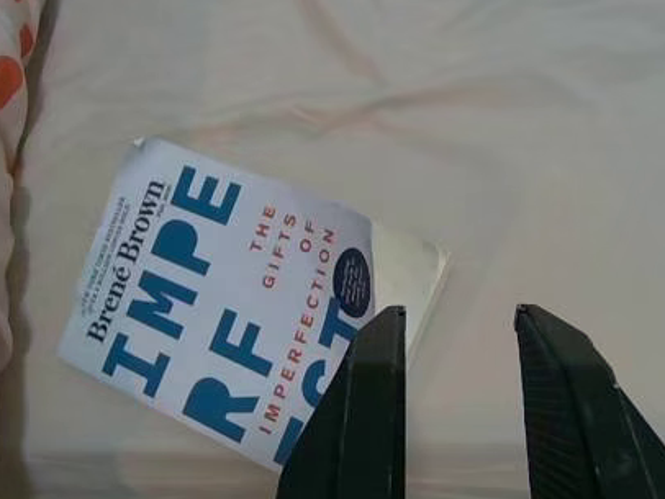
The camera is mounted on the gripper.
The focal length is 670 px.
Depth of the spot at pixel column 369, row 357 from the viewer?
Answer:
8.9 cm
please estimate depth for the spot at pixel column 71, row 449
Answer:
39.9 cm
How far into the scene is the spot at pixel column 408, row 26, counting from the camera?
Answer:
45.4 cm
